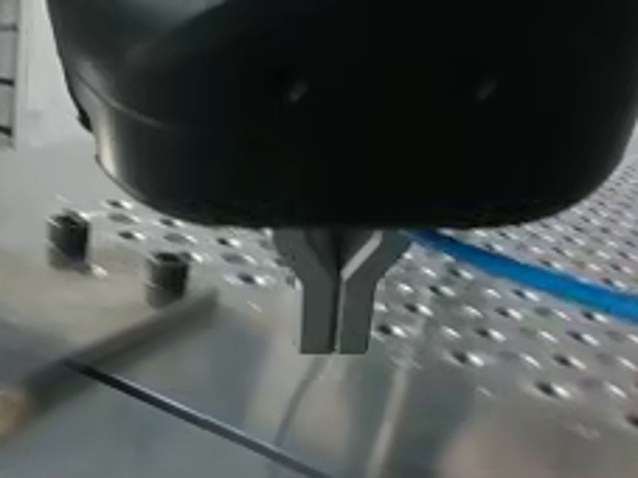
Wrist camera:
Quick one: depth of the flat bar located at (23, 397), in metres?

0.146 meters

please estimate depth for point (591, 386)
Give it in metres.

0.202 meters

Report the depth value at point (206, 288). Give it in metres.

0.204 meters

For this image, determine the depth of point (282, 459). Give it in metres.

0.147 meters

Which object lies further away from the lens, point (125, 431) or point (611, 428)?

point (611, 428)

Give an estimate of the distance between point (591, 386) and the flat bar located at (23, 397). Give it in metres.

0.129 meters

Give me the depth of point (262, 355). Give it in metres.

0.183 meters

Distance of point (26, 262) from the lens, in metres?

0.195 meters

